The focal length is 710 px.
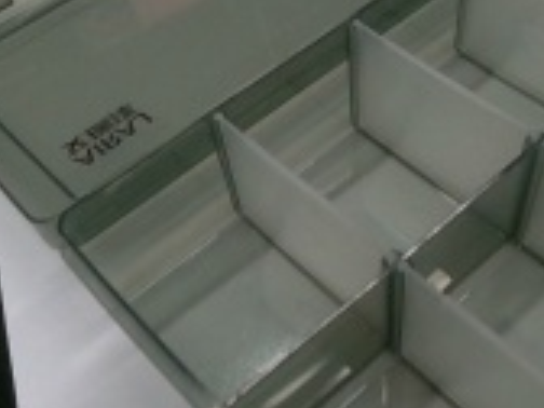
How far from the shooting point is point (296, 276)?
19.9 cm

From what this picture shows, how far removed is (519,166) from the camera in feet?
0.539

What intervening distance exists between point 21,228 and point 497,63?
162mm

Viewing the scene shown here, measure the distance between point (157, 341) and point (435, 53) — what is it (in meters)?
0.154

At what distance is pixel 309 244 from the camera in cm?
18.7

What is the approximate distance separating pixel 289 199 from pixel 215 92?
3.37 inches

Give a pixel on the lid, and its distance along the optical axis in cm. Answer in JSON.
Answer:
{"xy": [170, 50], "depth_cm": 26.7}

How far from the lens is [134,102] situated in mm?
253

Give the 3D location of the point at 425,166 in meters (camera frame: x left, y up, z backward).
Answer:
(-0.046, 0.011, -0.211)

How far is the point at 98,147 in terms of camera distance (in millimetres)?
241

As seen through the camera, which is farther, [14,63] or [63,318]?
[14,63]

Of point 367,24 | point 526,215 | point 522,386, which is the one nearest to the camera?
point 522,386

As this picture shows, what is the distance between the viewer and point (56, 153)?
0.790 feet

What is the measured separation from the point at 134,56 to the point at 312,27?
6.6 centimetres

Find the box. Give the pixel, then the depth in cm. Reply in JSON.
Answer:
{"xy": [522, 280], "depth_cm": 18.9}

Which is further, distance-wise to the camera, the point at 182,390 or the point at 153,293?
the point at 153,293

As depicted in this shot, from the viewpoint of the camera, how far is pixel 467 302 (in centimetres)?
18.7

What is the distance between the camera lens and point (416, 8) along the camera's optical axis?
8.67 inches

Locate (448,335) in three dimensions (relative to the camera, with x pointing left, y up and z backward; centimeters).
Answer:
(-3.8, -2.9, -14.9)
